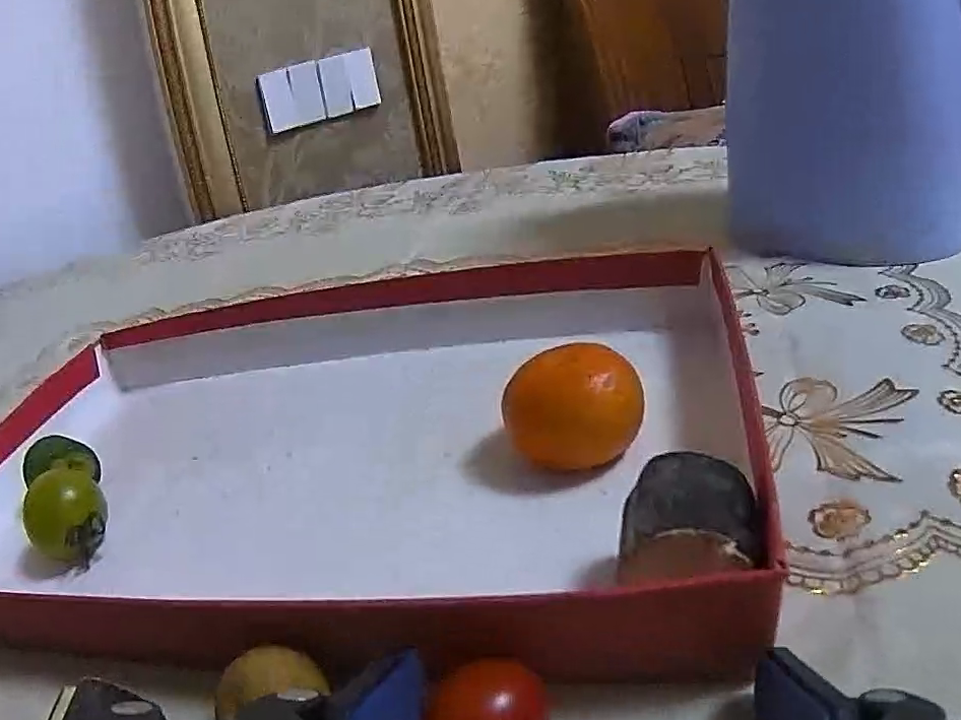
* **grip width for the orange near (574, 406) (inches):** 1.7
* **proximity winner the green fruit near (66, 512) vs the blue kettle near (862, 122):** green fruit
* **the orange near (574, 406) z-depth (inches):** 8.8
